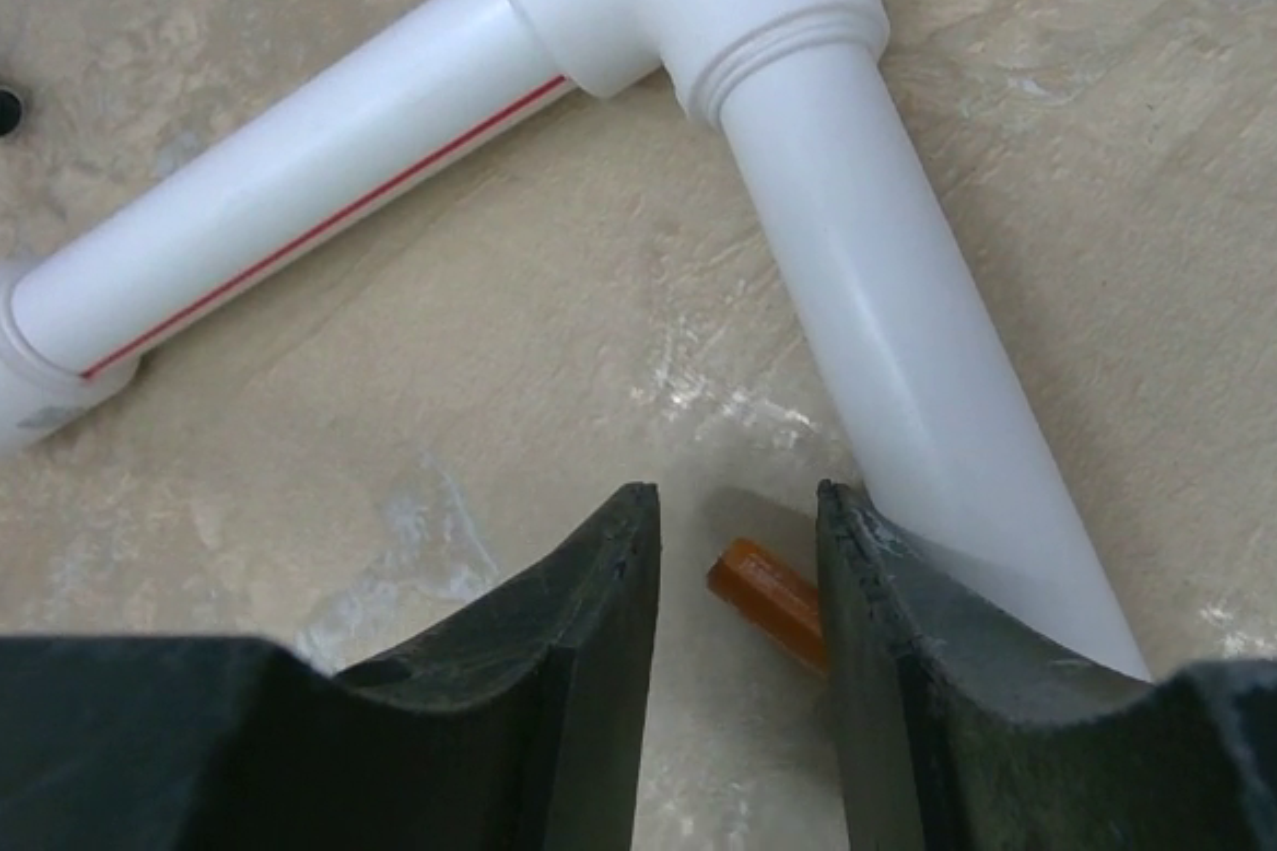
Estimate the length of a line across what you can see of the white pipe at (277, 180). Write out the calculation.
Actual span ≈ 2.4 cm
Edge pixels: (243, 128), (318, 243)
Apparent span = √((318 - 243)² + (243 - 128)²) = 137 px
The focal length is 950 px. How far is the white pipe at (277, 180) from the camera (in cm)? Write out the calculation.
Depth = focal length · actual span / apparent span = 950 · 2.4 / 137 = 16.6 cm
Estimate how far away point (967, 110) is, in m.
0.16
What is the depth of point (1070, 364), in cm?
14.5
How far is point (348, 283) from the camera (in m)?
0.20
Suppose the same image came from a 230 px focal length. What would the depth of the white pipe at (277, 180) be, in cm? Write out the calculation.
Depth = focal length · actual span / apparent span = 230 · 2.4 / 137 = 4.0 cm
